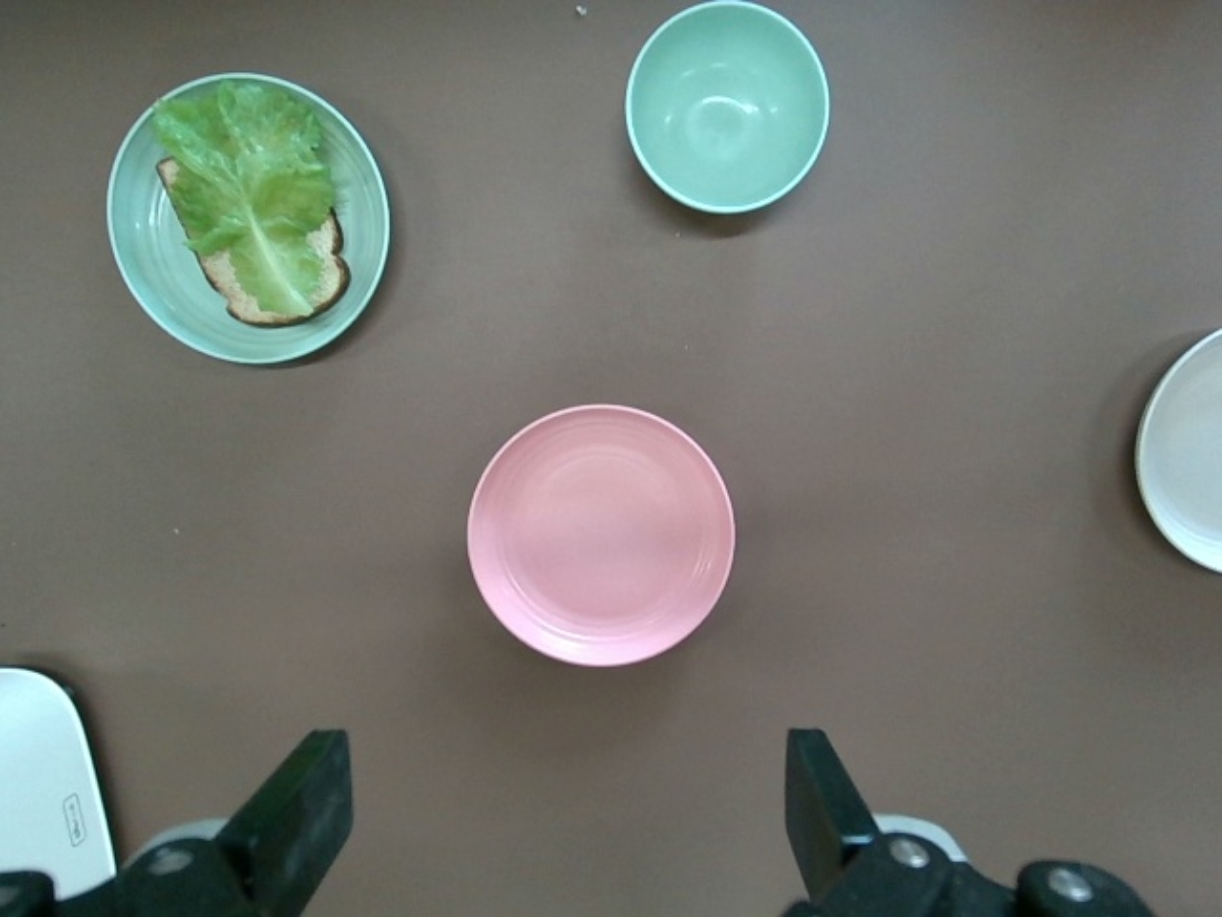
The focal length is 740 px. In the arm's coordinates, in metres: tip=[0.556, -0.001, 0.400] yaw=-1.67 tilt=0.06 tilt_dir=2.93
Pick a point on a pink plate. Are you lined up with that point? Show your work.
Pink plate: pixel (600, 526)
Where the gripper would land: (607, 470)
Error right in the picture ≈ -0.006 m
Error up in the picture ≈ -0.042 m
Picture right, in the arm's axes = (cos(yaw), sin(yaw)) = (cos(-1.67), sin(-1.67)) = (-0.099, -0.995)
Picture up, in the arm's axes = (-sin(yaw), cos(yaw)) = (0.995, -0.099)
Move = error right × picture right + error up × picture up = -0.006 × (-0.099, -0.995) + (-0.042) × (0.995, -0.099) = (-0.041, 0.010) m
Goal = tip + move = (0.556, -0.001) + (-0.041, 0.010) = (0.515, 0.009) m
Length of the move = √((-0.041)² + 0.010²) = 0.042 m
Lined up (within 0.02 m)? 0.042 ≥ 0.02, so no
